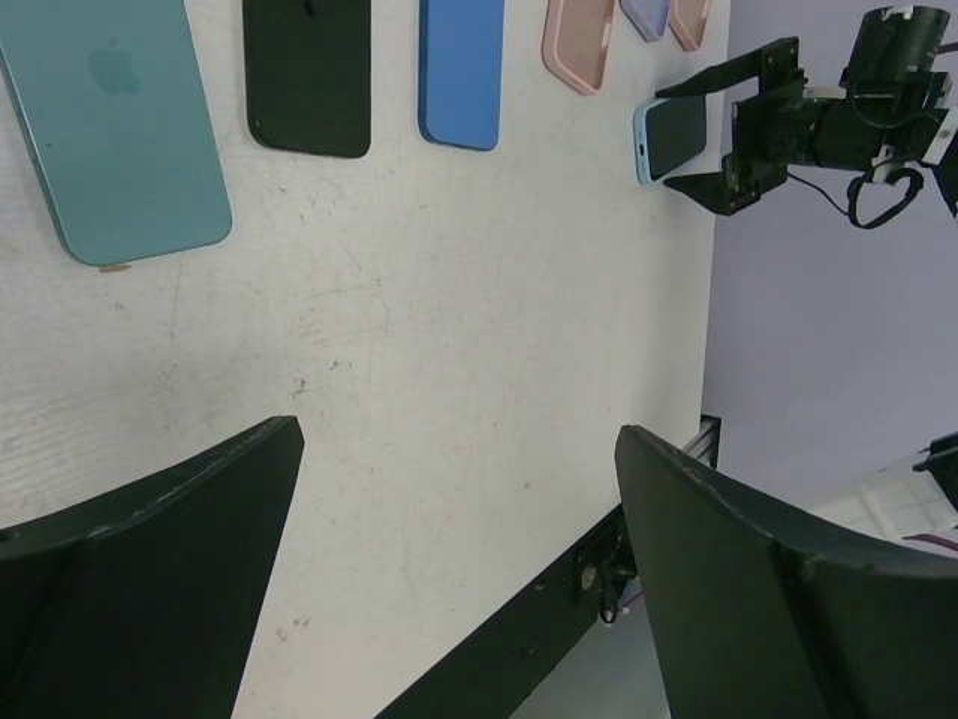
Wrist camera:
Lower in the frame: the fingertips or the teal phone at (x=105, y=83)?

The fingertips are lower in the frame.

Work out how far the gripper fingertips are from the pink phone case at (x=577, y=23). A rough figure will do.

Close to 43 cm.

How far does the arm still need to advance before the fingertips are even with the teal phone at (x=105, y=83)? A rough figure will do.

About 15 cm, forward only.

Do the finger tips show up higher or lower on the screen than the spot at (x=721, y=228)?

In the image, the finger tips appear lower than the spot at (x=721, y=228).

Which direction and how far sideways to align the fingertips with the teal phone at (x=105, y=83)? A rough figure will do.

That's 14 cm left.

